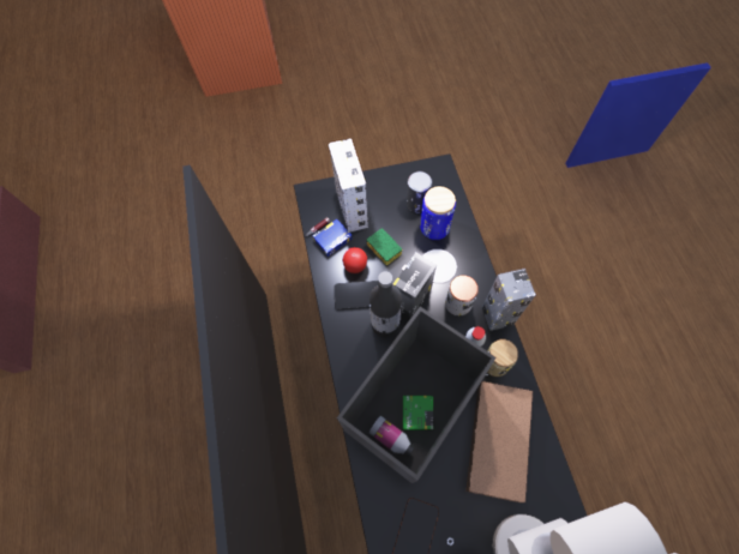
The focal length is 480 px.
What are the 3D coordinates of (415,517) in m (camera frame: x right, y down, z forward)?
(0.106, 0.547, 1.098)

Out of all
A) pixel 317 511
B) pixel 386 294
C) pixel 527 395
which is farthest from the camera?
pixel 317 511

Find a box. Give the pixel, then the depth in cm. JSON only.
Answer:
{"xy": [332, 238], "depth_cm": 138.3}

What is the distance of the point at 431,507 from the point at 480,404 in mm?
259

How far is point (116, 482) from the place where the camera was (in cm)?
188.5

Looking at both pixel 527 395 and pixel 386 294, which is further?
pixel 527 395

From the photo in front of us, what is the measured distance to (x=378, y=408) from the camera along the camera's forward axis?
1.206m

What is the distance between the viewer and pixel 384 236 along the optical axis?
4.515 ft

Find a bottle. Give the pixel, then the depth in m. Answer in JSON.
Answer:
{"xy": [391, 437], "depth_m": 1.131}

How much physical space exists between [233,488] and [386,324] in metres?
0.497

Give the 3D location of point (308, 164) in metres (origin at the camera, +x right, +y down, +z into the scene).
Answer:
(-0.305, -0.572, 2.476)

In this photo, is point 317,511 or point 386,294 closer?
point 386,294

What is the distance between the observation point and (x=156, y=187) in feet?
8.012

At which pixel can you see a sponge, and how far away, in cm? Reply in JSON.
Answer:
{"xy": [384, 246], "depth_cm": 136.3}

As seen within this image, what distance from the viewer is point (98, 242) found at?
2.321m

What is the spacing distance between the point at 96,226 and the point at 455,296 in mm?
1919

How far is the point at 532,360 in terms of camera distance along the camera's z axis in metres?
2.020

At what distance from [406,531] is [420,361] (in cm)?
39.2

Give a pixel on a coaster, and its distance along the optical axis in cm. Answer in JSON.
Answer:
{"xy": [444, 265], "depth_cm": 136.2}

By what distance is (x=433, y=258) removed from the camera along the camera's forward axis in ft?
4.503

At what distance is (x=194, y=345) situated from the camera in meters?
2.097
